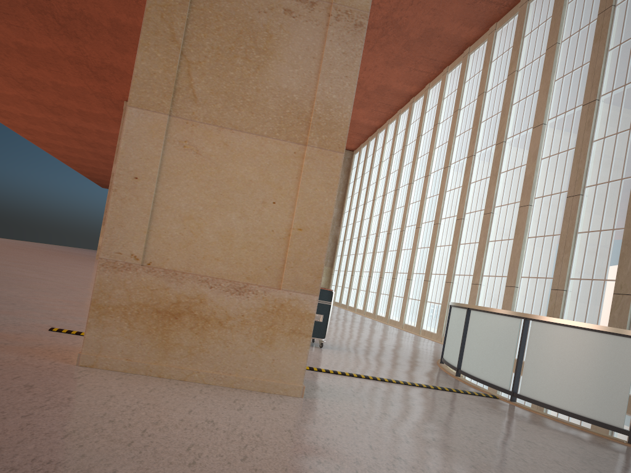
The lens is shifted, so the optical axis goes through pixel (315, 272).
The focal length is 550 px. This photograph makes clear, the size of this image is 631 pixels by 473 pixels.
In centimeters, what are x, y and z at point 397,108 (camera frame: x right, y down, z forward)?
(689, -1382, 4604)

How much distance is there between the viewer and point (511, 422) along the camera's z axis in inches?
339

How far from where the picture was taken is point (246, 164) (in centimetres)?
759

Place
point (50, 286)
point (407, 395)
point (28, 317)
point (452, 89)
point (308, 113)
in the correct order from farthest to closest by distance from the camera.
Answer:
1. point (452, 89)
2. point (50, 286)
3. point (28, 317)
4. point (407, 395)
5. point (308, 113)

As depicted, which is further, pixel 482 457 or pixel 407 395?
pixel 407 395

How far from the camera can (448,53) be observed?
113 ft

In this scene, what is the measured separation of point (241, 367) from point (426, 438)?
2645mm

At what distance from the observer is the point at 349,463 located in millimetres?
5174

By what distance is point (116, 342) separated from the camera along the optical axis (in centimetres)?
730

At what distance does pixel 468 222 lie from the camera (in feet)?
95.2

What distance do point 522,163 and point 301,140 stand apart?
765 inches

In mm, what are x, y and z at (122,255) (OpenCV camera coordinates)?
(-2580, -219, 7305)

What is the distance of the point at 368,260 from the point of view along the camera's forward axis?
1893 inches

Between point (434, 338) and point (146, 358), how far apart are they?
2479 centimetres

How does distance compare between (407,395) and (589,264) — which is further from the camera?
(589,264)

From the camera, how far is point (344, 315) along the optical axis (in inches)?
1290

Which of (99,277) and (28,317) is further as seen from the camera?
(28,317)

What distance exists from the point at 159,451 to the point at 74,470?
0.80 meters

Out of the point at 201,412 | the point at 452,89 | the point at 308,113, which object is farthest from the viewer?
the point at 452,89

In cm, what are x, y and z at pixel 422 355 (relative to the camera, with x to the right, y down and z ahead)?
(334, 259, 1703)

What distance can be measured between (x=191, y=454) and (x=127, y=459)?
0.57m

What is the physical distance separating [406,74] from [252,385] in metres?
35.5

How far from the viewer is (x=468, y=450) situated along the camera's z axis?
6.43 metres
